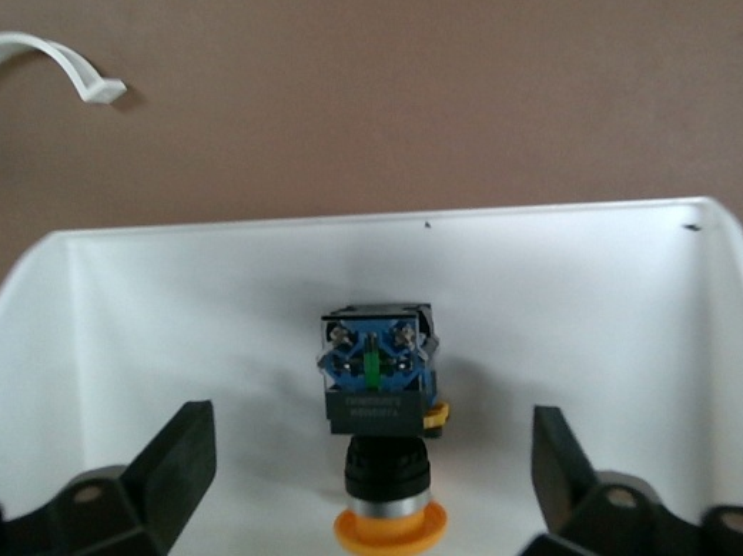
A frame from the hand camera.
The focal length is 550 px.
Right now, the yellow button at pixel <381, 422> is 0.03 meters from the gripper tips.
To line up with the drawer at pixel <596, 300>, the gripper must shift right.
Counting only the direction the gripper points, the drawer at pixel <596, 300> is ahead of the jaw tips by 0.04 meters.
